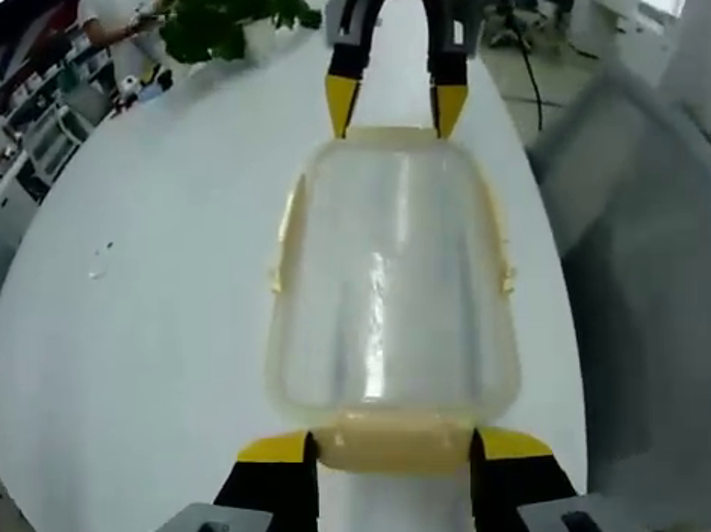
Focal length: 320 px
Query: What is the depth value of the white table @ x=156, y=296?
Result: 32.0 cm.
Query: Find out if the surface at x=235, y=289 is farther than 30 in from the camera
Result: Nope.
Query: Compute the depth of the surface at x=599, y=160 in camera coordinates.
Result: 24.8 cm.
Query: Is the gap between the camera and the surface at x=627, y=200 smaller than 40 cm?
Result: Yep.
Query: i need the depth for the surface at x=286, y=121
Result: 45.9 cm.
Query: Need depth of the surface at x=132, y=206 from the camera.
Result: 42.6 cm.
